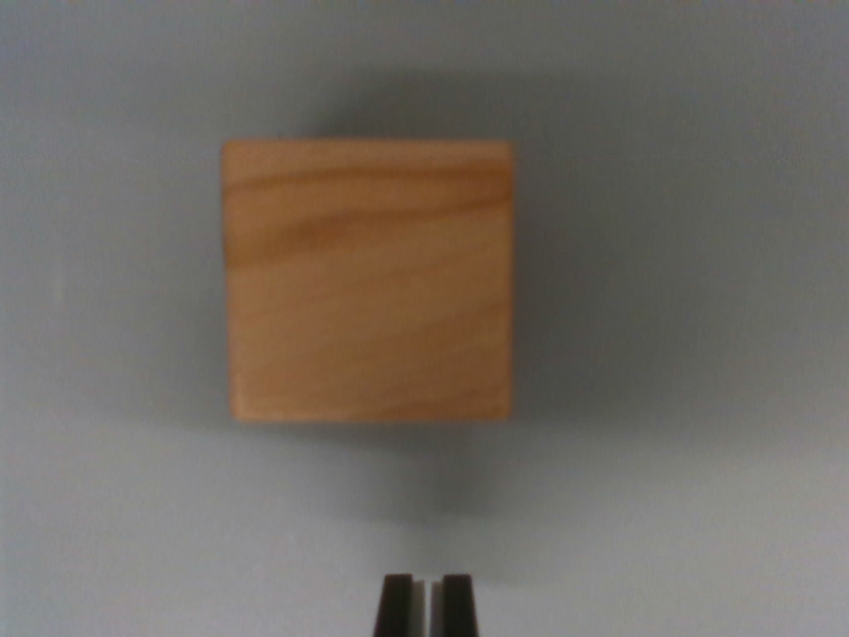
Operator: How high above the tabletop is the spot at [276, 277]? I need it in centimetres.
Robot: ~4.1 cm
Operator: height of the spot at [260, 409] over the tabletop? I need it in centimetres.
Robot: ~4.0 cm
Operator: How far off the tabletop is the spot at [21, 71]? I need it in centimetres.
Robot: ~0.0 cm
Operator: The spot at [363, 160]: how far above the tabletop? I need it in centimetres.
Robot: ~4.1 cm
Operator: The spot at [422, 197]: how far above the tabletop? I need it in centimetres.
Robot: ~4.1 cm
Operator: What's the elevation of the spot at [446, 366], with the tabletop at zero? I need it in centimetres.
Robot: ~4.1 cm
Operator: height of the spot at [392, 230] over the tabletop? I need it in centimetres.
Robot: ~4.1 cm
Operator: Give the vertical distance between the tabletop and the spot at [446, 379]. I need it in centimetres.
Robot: ~4.1 cm
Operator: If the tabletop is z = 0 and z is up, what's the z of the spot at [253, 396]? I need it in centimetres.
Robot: ~4.0 cm
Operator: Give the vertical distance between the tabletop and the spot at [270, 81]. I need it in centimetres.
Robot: ~0.0 cm
